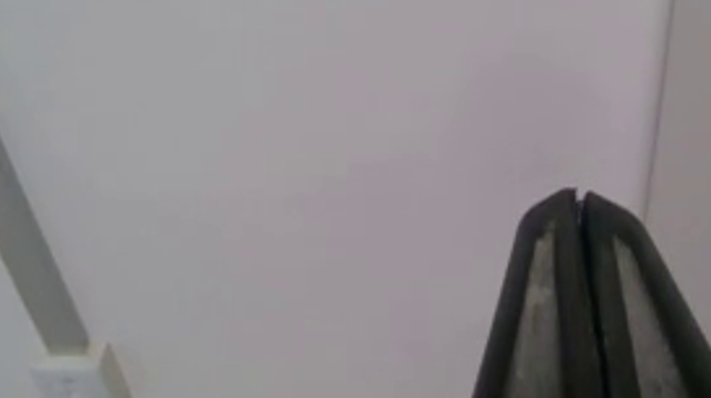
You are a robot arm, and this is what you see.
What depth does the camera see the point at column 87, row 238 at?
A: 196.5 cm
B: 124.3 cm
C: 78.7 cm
C
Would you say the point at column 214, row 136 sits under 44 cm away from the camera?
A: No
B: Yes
A
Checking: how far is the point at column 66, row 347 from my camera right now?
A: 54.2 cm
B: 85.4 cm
B
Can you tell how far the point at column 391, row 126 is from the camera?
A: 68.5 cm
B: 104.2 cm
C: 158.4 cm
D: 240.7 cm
A
